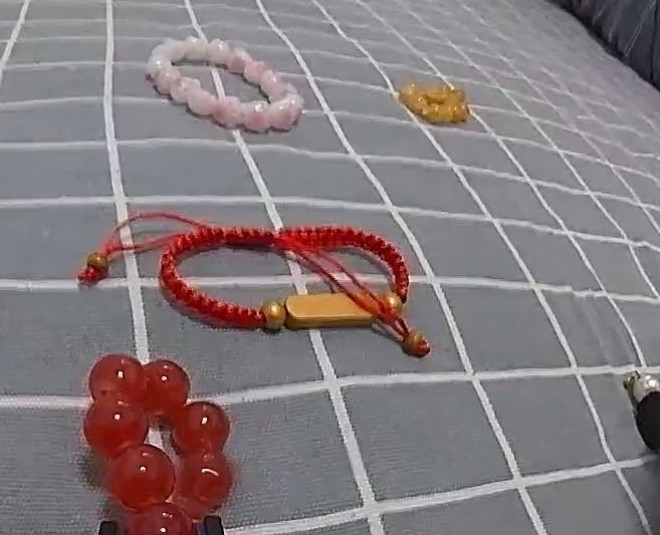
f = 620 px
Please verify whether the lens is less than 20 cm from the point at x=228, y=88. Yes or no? No
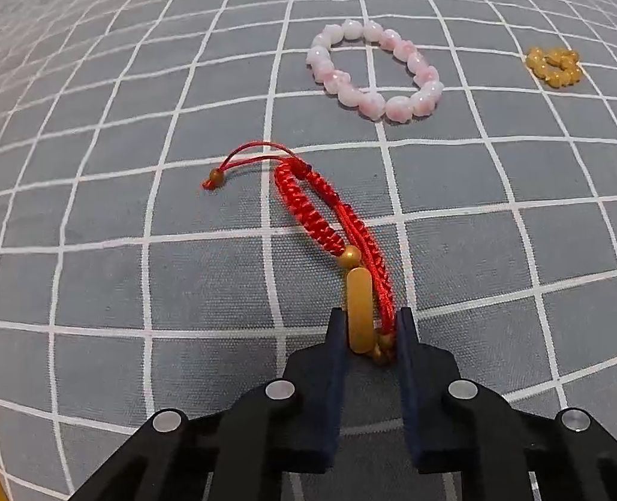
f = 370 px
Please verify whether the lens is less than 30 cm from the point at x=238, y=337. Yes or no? Yes
